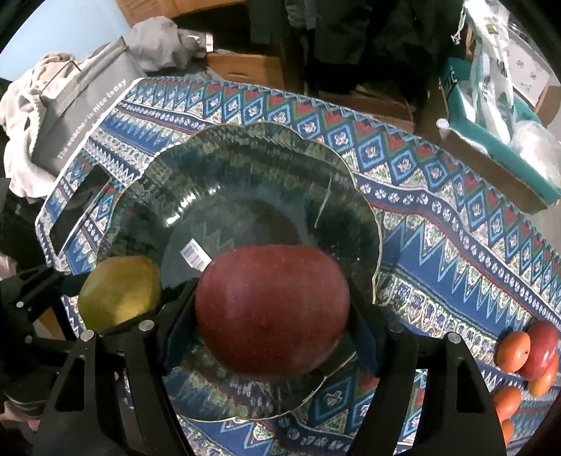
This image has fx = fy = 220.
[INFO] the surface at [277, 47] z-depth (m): 0.51
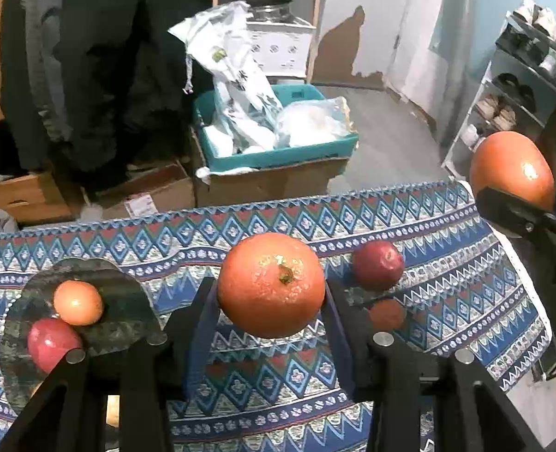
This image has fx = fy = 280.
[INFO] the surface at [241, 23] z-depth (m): 0.52
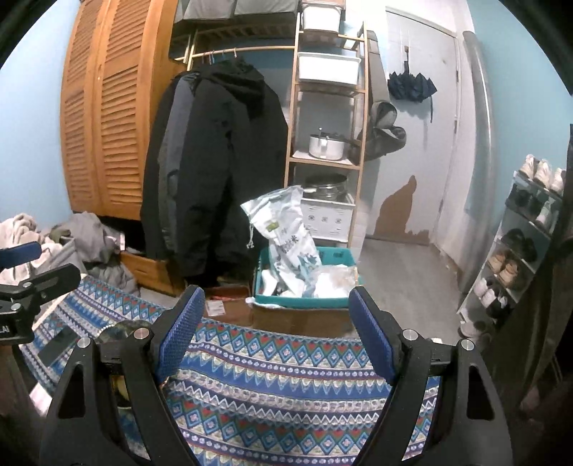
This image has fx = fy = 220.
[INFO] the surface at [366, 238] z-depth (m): 1.76
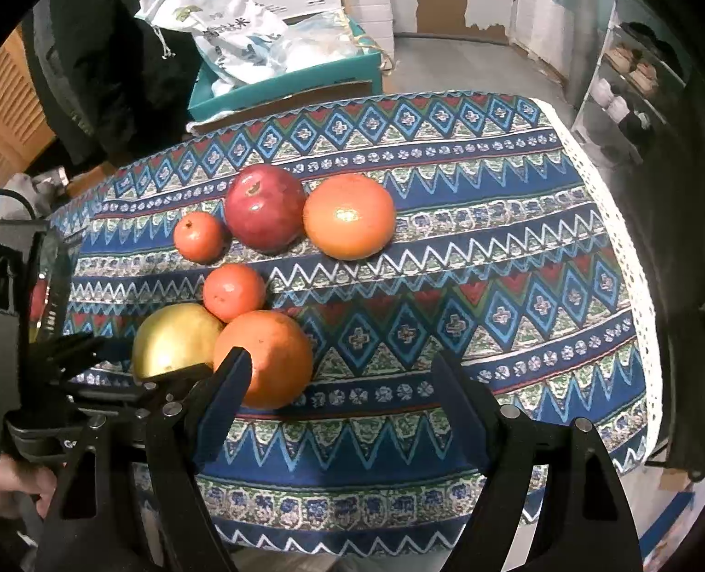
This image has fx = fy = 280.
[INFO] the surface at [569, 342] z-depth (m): 0.17
